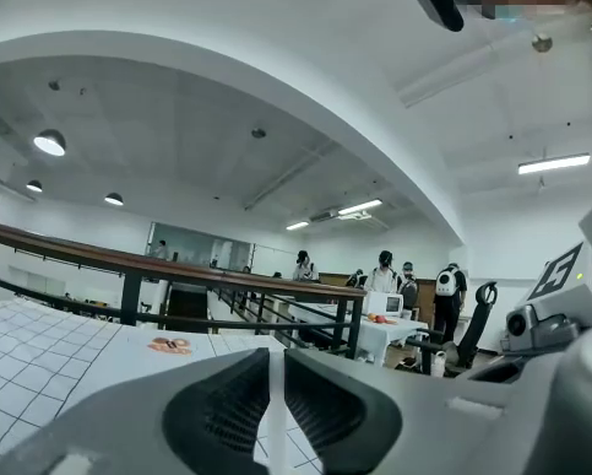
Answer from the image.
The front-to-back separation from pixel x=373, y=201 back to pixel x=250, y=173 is 2.0 feet.
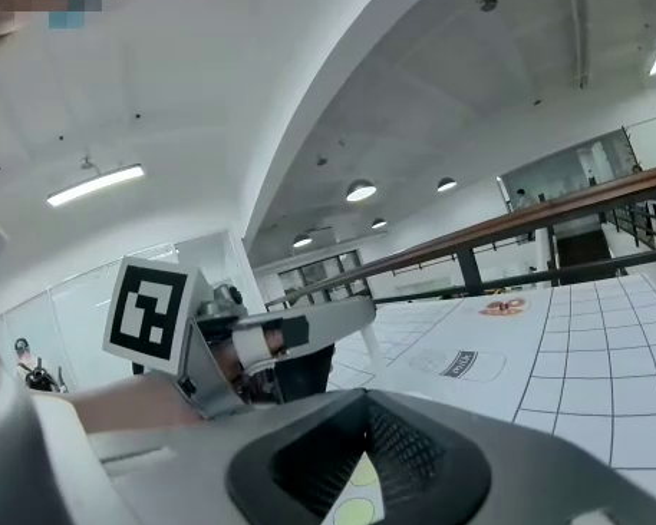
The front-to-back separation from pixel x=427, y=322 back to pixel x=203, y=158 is 8.3 feet.
